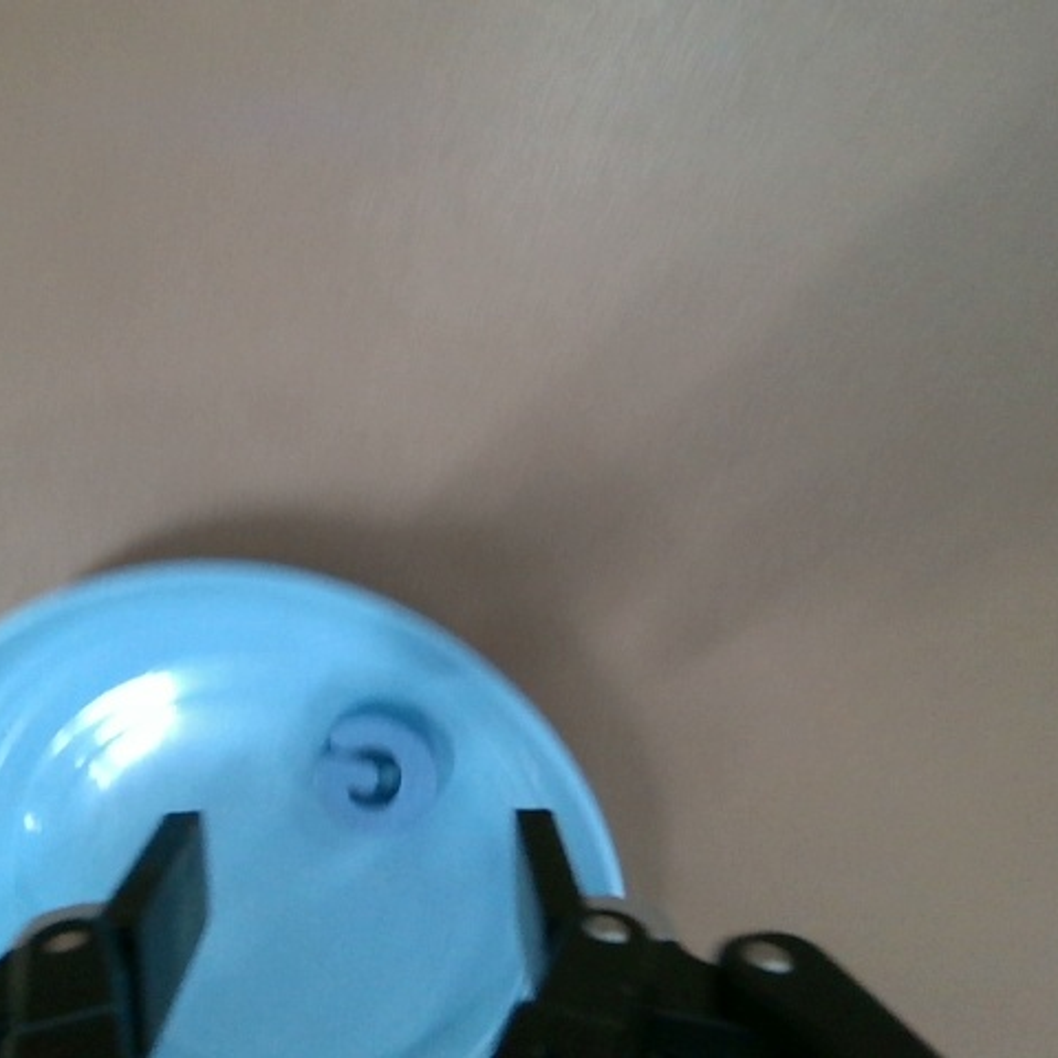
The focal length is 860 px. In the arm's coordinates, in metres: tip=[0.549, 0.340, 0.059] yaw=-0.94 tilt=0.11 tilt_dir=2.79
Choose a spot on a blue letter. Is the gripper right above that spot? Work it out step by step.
Blue letter: pixel (366, 774)
Spot straight below the gripper: (388, 730)
Offset right in the image ≈ -0.006 m
Offset up in the image ≈ -0.012 m
Image right, in the arm's axes = (cos(yaw), sin(yaw)) = (cos(-0.94), sin(-0.94)) = (0.590, -0.808)
Image up, in the arm's axes = (-sin(yaw), cos(yaw)) = (0.808, 0.590)
Move = offset right · image right + offset up · image up = -0.006 · (0.590, -0.808) + (-0.012) · (0.808, 0.590) = (-0.013, -0.002) m
New position = tip + move = (0.549, 0.340) + (-0.013, -0.002) = (0.536, 0.338) m
Length of the move = √((-0.013)² + (-0.002)²) = 0.013 m
Lined up (within 0.02 m)? 0.013 < 0.02, so yes
